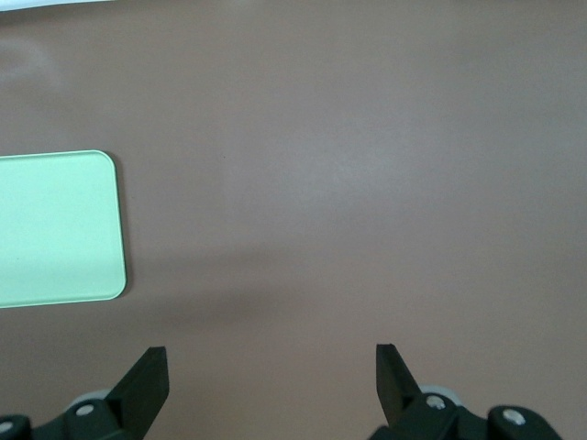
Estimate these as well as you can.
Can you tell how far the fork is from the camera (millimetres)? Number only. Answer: no fork in view
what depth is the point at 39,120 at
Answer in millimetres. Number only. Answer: 616
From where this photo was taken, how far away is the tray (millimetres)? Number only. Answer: 623
